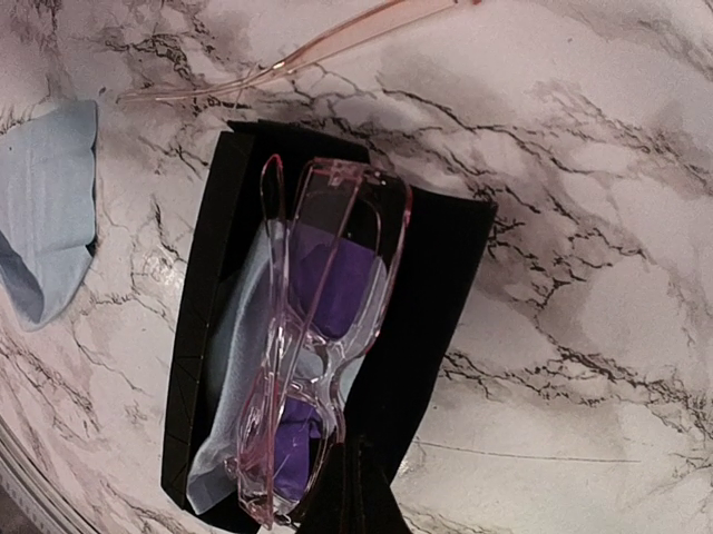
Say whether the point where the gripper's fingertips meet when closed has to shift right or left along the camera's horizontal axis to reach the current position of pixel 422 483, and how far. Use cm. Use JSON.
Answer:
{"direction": "right", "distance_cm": 3.2}

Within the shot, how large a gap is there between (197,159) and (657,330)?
209mm

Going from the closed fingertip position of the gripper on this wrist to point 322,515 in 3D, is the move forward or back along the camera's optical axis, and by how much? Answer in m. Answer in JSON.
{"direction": "back", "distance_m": 0.032}

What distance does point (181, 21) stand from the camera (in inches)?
5.69

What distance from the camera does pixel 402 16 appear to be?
12.8 centimetres

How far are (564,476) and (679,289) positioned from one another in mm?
97

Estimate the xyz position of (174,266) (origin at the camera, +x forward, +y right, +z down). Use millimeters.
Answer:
(158, -76, 1)

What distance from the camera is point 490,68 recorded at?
0.126m

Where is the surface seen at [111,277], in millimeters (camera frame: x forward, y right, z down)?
(166, -116, 7)

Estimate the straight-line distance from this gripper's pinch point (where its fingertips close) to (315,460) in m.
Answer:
0.049

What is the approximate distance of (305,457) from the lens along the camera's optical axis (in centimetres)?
13.5

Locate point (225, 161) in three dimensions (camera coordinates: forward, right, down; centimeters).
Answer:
(11.8, -3.9, -3.3)

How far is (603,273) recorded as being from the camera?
0.127m

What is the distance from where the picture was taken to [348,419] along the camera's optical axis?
134 mm

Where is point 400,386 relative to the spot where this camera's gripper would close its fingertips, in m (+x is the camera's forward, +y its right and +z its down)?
(0.030, 0.017, -0.011)

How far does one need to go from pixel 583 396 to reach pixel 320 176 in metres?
0.136

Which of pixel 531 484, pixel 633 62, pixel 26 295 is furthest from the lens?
pixel 26 295

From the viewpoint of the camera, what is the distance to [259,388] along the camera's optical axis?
0.428 feet

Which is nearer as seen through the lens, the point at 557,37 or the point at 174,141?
the point at 557,37

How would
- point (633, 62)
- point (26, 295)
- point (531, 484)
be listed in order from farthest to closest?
point (26, 295), point (531, 484), point (633, 62)

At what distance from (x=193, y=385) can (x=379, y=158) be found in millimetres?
107

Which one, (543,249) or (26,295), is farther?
(26,295)

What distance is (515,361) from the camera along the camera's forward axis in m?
0.137

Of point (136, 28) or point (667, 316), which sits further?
point (136, 28)

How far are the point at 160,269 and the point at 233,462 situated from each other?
90mm

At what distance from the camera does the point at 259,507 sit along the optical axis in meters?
0.138

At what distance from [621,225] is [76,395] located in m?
0.293
